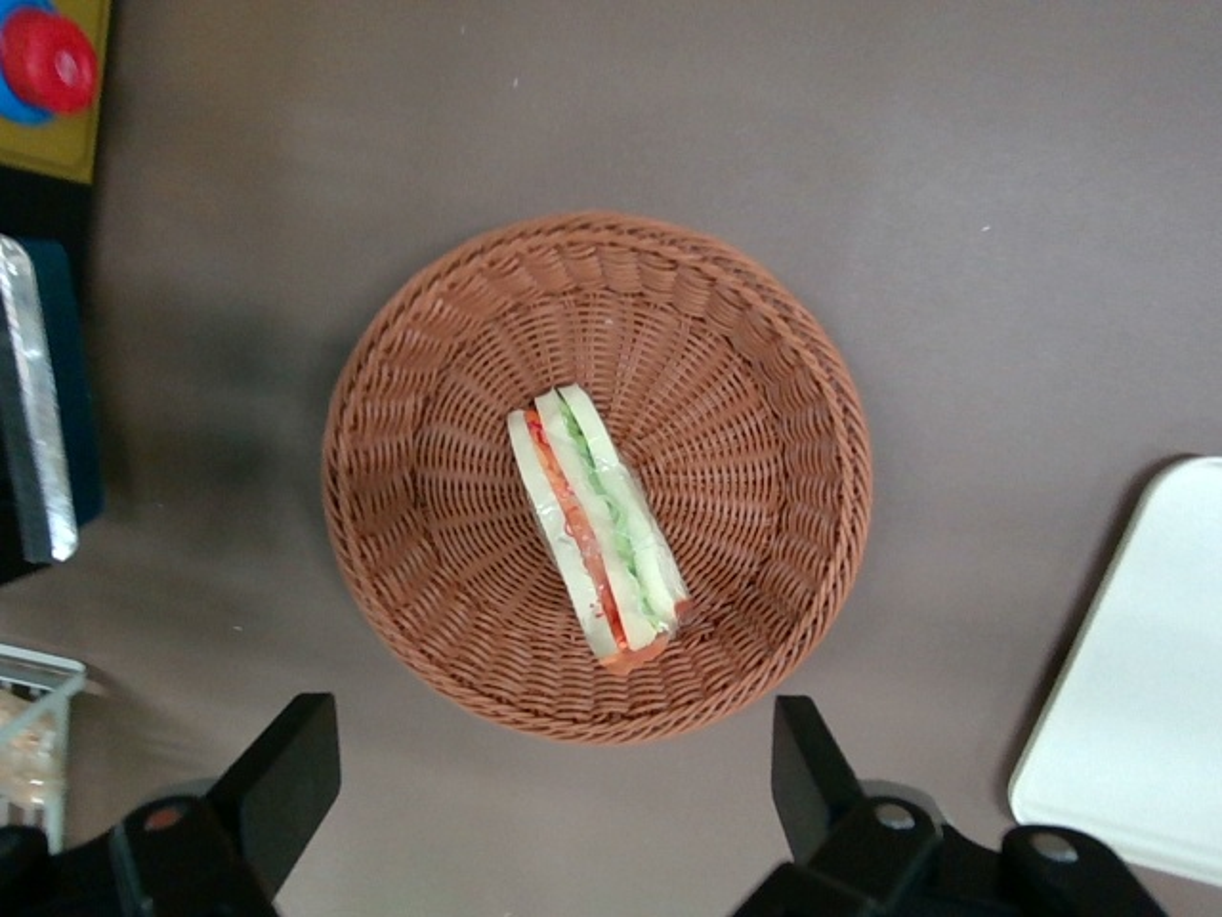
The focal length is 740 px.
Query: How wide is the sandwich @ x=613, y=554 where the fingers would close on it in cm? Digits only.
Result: 5.1
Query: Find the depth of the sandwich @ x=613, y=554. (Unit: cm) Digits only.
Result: 35.0
